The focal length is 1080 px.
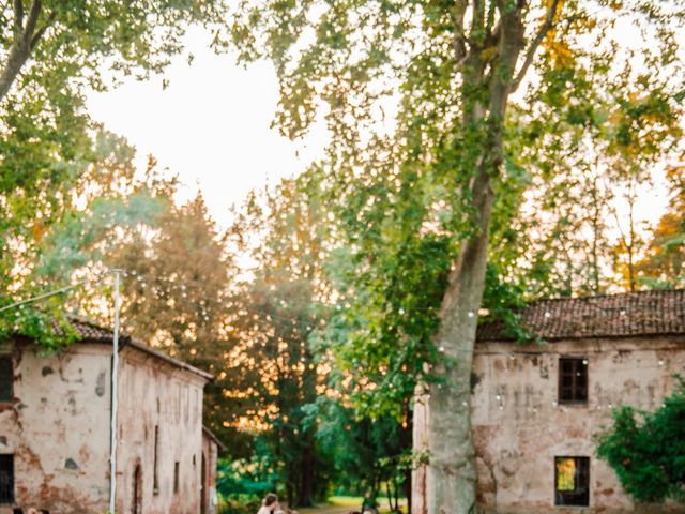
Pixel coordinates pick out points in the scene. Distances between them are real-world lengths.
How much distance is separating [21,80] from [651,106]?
1262 centimetres

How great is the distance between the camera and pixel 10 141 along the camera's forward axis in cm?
2117

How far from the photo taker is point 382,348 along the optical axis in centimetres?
2575

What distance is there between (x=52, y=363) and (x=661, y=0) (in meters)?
16.6

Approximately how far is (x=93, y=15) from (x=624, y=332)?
16.5 meters

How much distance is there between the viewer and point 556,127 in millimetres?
23422

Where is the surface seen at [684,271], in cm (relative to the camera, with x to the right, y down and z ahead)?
(1191, 50, 3756)

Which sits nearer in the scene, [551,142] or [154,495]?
[551,142]

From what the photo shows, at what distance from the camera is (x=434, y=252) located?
24766mm

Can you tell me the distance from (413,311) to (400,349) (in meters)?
1.14

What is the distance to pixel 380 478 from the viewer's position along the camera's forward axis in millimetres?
42875

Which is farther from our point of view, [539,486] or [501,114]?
[539,486]

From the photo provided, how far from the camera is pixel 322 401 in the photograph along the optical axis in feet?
136

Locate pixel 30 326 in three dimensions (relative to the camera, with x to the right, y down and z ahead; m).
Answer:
(-6.48, 1.43, 22.39)

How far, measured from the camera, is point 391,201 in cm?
2455

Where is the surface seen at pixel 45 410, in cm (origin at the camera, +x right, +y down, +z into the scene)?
(-739, 382, 2683)

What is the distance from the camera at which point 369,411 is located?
26.0 metres

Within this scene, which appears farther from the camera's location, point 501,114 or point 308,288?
point 308,288

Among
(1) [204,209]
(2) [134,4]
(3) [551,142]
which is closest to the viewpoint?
(2) [134,4]

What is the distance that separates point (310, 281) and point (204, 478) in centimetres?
1063

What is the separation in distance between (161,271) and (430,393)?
1997 centimetres

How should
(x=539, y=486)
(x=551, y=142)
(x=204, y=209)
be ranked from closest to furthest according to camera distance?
1. (x=551, y=142)
2. (x=539, y=486)
3. (x=204, y=209)

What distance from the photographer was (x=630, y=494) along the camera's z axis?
28266 millimetres
